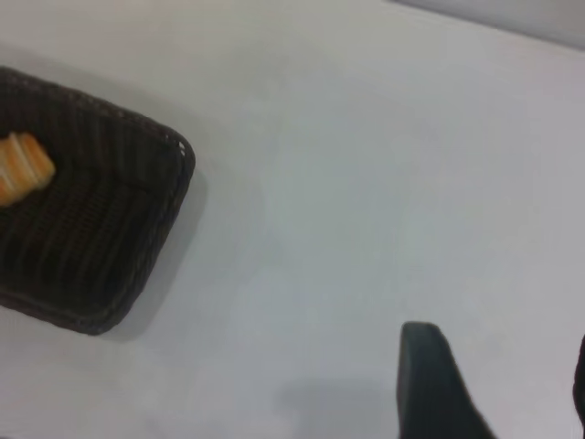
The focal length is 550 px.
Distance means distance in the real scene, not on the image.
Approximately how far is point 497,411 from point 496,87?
0.358 metres

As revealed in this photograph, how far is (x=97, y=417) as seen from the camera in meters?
0.527

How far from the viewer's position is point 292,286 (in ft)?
1.878

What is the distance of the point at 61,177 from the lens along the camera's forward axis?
0.573 meters

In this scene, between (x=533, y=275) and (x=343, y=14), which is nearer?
(x=533, y=275)

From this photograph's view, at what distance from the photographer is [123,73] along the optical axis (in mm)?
621

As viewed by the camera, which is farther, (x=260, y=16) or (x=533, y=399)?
(x=260, y=16)

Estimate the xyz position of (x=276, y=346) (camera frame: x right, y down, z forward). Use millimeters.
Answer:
(-11, 122, 555)

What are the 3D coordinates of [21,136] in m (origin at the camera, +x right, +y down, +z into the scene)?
(-0.258, -0.085, 0.545)

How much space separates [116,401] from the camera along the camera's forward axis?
0.532 metres

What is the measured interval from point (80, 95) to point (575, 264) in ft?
1.730

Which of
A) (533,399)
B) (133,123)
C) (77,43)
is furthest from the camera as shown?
(77,43)

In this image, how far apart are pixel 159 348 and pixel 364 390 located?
205mm

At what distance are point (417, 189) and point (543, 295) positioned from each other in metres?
0.171

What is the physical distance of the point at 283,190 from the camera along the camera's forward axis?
599 mm

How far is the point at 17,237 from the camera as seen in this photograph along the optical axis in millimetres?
554

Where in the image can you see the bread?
(23,164)

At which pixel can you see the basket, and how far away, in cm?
(100, 230), 56.2 cm

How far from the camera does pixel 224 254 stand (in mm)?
576
